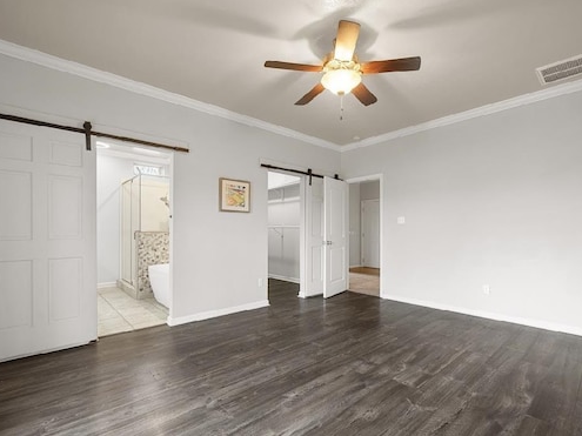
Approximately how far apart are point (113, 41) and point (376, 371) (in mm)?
3407

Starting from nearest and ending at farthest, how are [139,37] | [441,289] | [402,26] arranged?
1. [402,26]
2. [139,37]
3. [441,289]

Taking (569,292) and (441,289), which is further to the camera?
(441,289)

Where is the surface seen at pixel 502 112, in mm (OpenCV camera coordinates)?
(2633, -1312, 3423)

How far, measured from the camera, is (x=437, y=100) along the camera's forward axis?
133 inches

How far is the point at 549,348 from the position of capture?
252cm

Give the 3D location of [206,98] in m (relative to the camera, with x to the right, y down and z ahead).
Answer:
(-0.97, -1.41, 3.65)

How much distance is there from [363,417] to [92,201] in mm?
3062

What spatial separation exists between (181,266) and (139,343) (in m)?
0.90

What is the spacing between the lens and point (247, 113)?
406cm

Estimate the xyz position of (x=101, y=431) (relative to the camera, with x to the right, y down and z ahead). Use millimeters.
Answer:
(-1031, 1185, 1744)

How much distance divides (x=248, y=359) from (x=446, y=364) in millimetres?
1676

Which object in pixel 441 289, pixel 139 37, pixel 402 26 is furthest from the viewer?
pixel 441 289

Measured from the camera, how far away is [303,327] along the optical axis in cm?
338

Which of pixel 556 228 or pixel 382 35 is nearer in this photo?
pixel 382 35

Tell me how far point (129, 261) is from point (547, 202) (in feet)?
19.9

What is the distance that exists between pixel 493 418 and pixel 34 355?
3.64 metres

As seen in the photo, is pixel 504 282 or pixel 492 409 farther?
pixel 504 282

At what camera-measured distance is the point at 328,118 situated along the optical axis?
4.08 meters

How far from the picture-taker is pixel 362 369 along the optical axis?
2316 millimetres

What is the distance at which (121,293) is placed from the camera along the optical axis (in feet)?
17.5

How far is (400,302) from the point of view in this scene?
4375 millimetres

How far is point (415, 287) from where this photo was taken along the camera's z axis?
4267 mm
